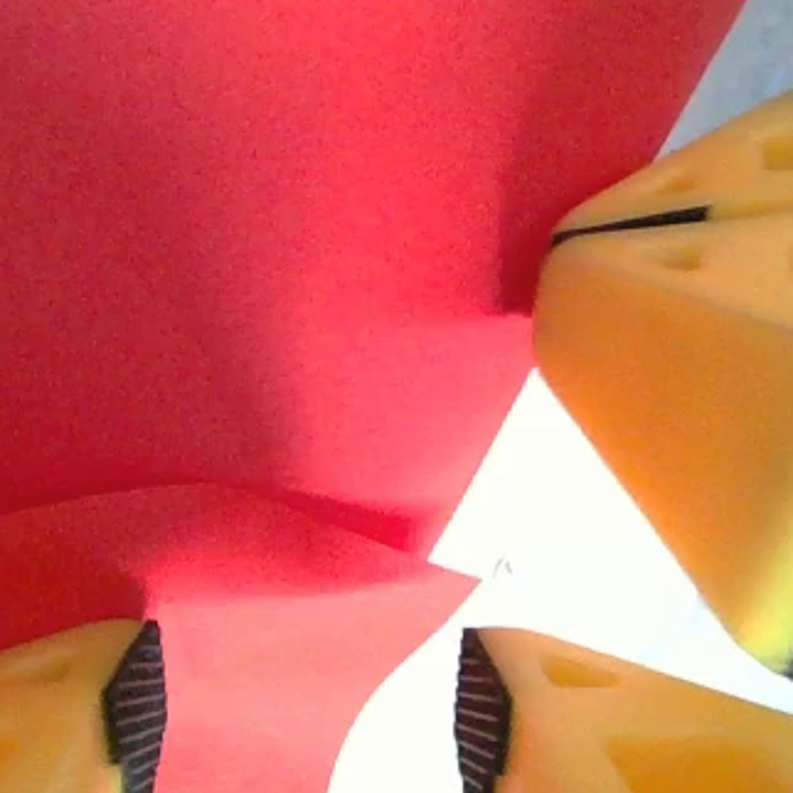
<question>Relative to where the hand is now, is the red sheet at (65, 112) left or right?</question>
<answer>left</answer>
